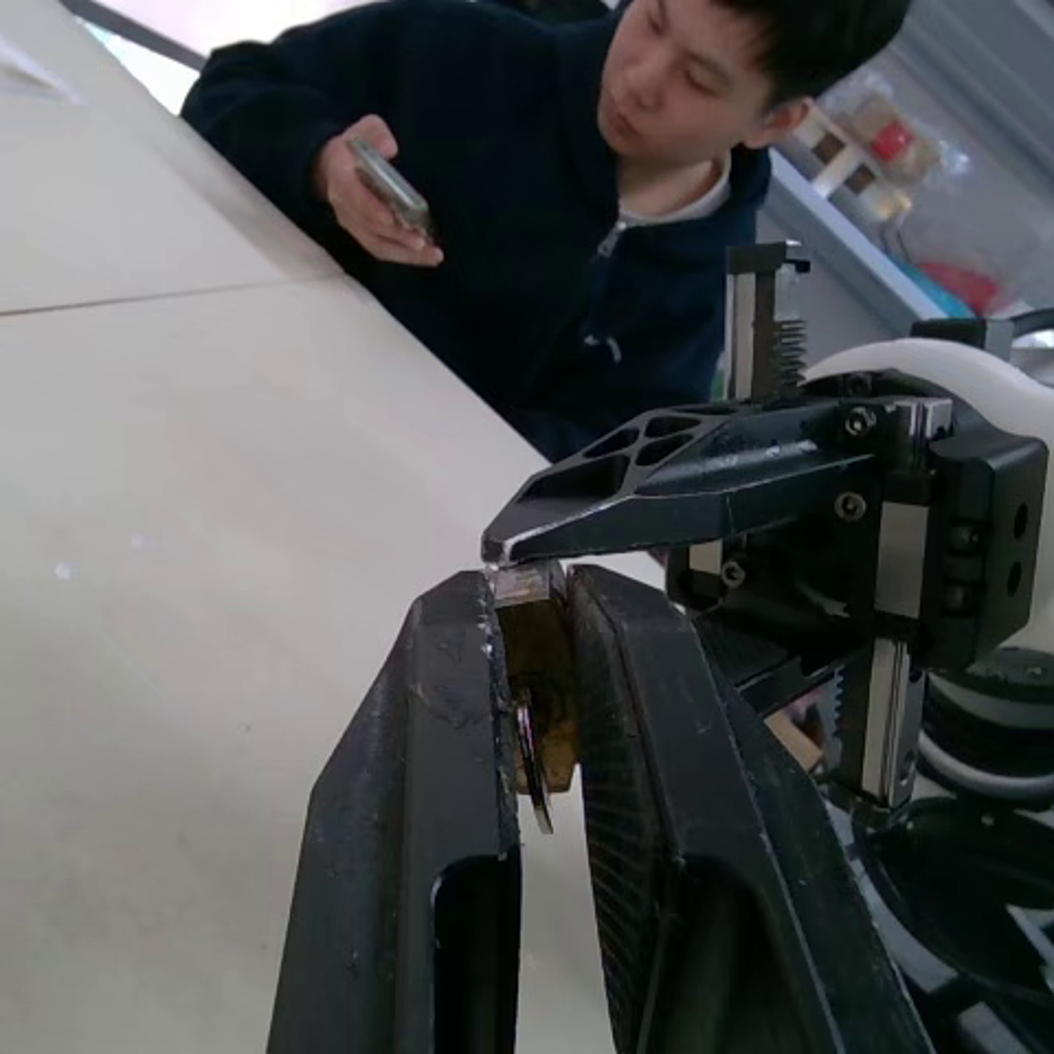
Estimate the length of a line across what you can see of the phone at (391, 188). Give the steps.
Real size ~ 8.8 cm
Edge pixels: (349, 144), (430, 229)
Size in the image = sqrt((430 - 349)**2 + (229 - 144)**2) = 117 px
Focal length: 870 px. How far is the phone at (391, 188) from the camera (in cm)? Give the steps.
Depth = focal length * real size / size in the image = 870 * 8.8 / 117 = 65.4 cm
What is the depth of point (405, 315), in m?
0.763
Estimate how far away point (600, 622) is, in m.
0.083
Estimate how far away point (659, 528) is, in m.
0.116
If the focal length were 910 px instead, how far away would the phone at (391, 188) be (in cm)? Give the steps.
Depth = focal length * real size / size in the image = 910 * 8.8 / 117 = 68.4 cm
